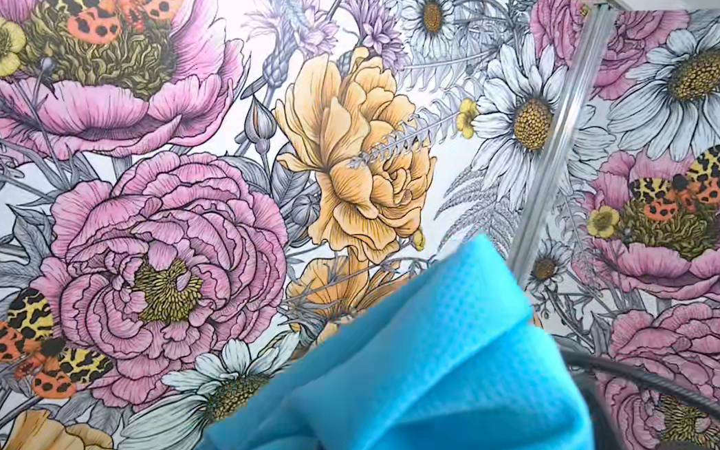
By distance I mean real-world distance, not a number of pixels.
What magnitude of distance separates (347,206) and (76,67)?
1.375 ft

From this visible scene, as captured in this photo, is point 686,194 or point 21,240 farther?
point 686,194

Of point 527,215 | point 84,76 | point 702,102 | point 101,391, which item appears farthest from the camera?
point 527,215

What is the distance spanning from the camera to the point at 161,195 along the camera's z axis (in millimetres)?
611

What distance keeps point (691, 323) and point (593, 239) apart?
0.209m

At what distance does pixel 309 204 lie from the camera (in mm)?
733

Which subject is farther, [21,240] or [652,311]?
[652,311]

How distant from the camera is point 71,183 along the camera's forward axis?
1.805 feet

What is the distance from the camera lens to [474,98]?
2.776 ft

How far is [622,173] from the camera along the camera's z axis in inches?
34.70

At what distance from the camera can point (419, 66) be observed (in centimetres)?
76.3

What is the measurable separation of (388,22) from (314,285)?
16.39 inches

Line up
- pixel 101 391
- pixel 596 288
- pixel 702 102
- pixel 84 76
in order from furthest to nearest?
pixel 596 288, pixel 702 102, pixel 101 391, pixel 84 76

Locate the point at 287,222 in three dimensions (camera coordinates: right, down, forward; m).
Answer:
(-0.115, -0.005, 0.722)

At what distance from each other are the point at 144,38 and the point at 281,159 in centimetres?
23.2

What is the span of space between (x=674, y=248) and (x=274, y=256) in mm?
678

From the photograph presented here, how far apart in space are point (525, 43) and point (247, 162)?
0.571 metres

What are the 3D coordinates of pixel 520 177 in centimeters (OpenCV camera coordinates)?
(33.8, -9.7, 97.7)

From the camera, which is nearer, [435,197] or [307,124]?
[307,124]

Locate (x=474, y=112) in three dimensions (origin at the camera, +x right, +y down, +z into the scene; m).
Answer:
(0.211, -0.198, 0.856)

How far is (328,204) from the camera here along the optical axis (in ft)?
2.467

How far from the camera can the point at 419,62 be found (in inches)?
29.94

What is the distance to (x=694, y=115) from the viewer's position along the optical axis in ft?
2.604
